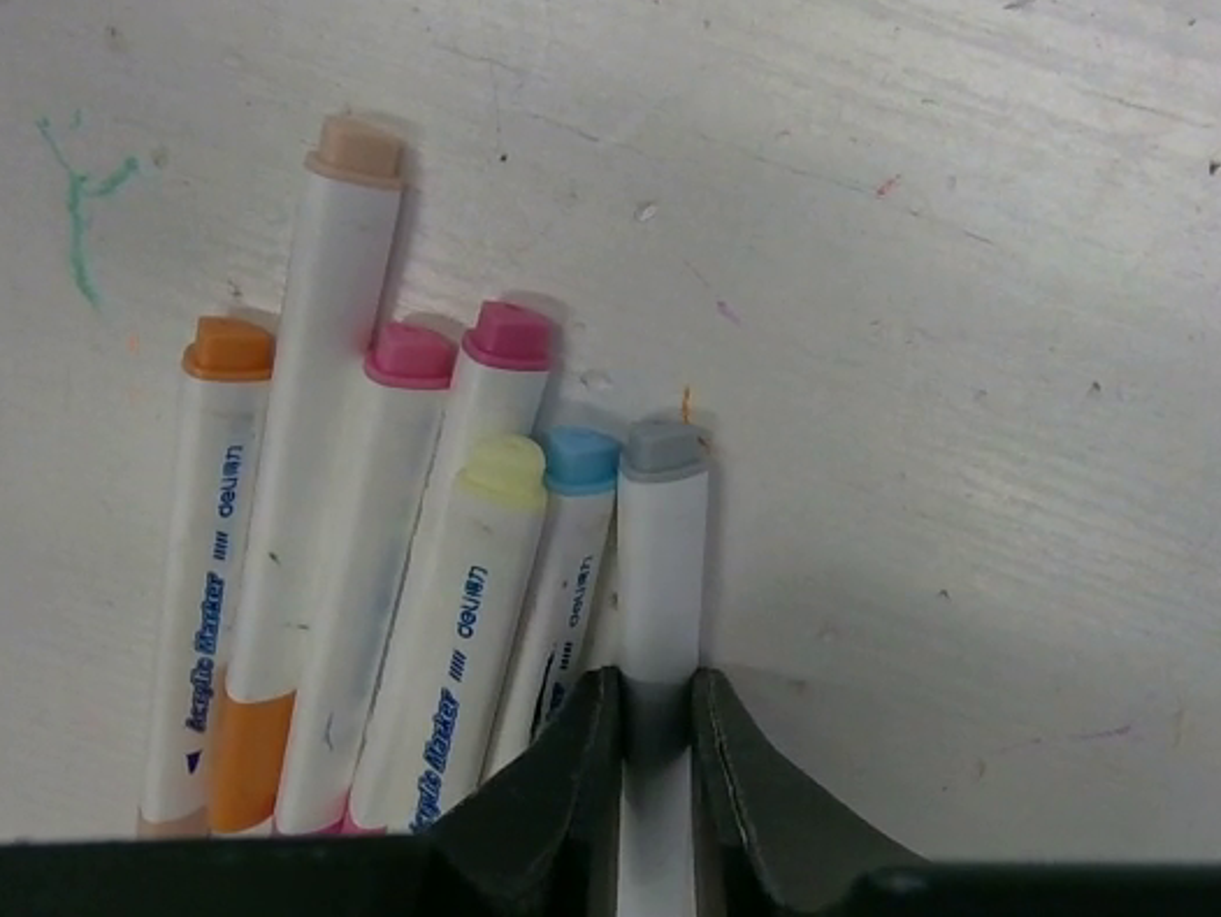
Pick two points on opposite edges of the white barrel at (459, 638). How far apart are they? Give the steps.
Actual size ≈ 1.5 cm
Opposite edges: (417, 627), (509, 651)
Size in pixels = sqrt((509 - 417)^2 + (651 - 627)^2) = 95 px
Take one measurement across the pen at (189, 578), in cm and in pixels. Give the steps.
Actual size ≈ 1.1 cm
Opposite edges: (165, 575), (234, 584)
Size in pixels = sqrt((234 - 165)^2 + (584 - 575)^2) = 70 px
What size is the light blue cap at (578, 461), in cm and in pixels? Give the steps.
Actual size ≈ 1.0 cm
Opposite edges: (546, 461), (618, 461)
Size in pixels = 618 - 546 = 72 px
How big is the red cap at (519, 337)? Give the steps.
Actual size ≈ 1.1 cm
Opposite edges: (471, 330), (548, 342)
Size in pixels = sqrt((548 - 471)^2 + (342 - 330)^2) = 78 px
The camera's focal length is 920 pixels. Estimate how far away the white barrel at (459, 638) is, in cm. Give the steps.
Depth = focal length * actual size / size in pixels = 920 * 1.5 / 95 = 14.5 cm
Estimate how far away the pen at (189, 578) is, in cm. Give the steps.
Depth = focal length * actual size / size in pixels = 920 * 1.1 / 70 = 14.5 cm
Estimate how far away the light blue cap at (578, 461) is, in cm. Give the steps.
Depth = focal length * actual size / size in pixels = 920 * 1.0 / 72 = 12.8 cm
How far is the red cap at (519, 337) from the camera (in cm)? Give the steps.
Depth = focal length * actual size / size in pixels = 920 * 1.1 / 78 = 13.0 cm
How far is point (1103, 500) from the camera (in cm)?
13.0
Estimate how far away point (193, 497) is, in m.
0.138
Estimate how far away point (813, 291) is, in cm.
12.5
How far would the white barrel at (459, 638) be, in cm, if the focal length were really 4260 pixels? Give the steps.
Depth = focal length * actual size / size in pixels = 4260 * 1.5 / 95 = 67.3 cm
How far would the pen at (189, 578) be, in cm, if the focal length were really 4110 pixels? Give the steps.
Depth = focal length * actual size / size in pixels = 4110 * 1.1 / 70 = 64.6 cm
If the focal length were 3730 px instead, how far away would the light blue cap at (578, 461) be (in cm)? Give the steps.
Depth = focal length * actual size / size in pixels = 3730 * 1.0 / 72 = 51.8 cm
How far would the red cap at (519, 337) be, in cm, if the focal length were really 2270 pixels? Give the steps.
Depth = focal length * actual size / size in pixels = 2270 * 1.1 / 78 = 32.0 cm
